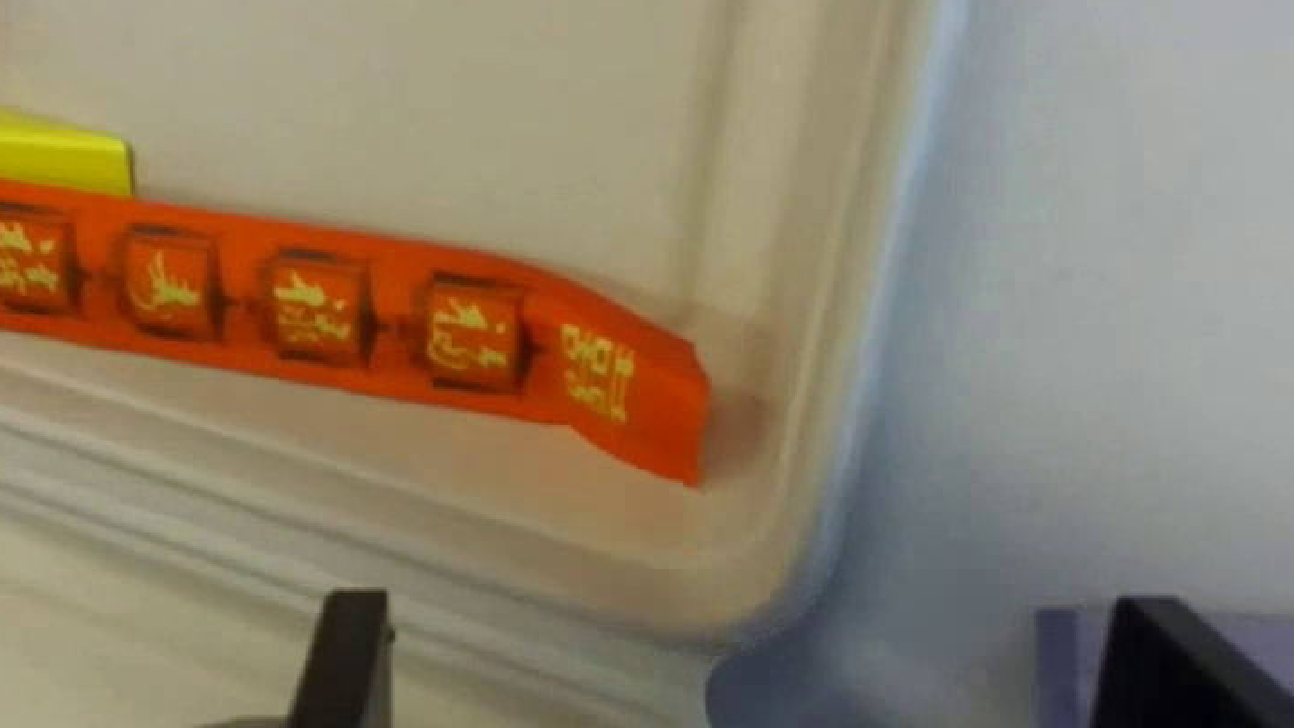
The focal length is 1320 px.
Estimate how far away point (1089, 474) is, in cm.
20.0
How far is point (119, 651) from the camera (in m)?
0.29
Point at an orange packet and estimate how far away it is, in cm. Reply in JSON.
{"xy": [348, 310], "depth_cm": 22.9}
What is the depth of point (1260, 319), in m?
0.18
